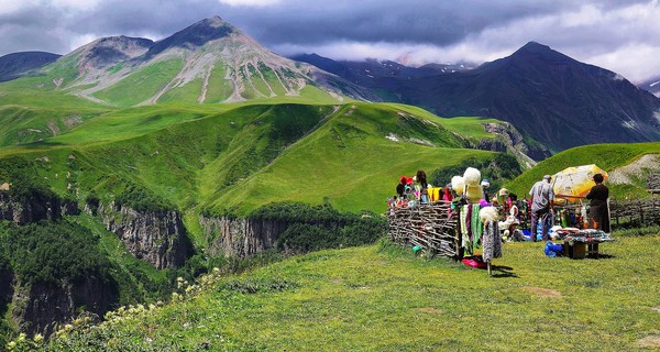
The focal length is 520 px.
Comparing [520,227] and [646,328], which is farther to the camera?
[520,227]

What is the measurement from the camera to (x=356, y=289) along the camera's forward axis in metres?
20.5

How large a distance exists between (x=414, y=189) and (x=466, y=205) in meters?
8.12

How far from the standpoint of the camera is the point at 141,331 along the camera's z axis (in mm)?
15734

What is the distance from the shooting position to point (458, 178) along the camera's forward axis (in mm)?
24109

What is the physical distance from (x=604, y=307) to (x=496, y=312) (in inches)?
133

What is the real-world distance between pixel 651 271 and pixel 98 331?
20824 millimetres

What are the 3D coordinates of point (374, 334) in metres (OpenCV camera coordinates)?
(1.23, 4.40, 14.45)

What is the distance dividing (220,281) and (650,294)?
16.6m

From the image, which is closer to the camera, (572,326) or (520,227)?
(572,326)

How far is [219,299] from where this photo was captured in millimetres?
19234

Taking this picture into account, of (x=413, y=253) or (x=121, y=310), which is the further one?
(x=413, y=253)

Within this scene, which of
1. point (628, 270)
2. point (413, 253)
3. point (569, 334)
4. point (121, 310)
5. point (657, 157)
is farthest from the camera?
point (657, 157)

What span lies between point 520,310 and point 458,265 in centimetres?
789

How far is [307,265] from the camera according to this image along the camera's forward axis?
28.5 meters

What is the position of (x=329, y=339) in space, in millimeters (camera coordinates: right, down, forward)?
(-15, 4471, 14297)

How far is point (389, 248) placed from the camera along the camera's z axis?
3083 cm

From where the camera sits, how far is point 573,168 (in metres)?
38.1

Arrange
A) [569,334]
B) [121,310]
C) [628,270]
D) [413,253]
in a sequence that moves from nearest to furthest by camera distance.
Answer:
[569,334] → [121,310] → [628,270] → [413,253]

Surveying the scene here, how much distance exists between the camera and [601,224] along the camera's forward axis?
94.3ft

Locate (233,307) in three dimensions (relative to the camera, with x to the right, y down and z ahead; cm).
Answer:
(-336, 458, 1822)

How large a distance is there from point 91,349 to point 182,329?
9.23 feet

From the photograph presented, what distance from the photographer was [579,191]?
3662 cm
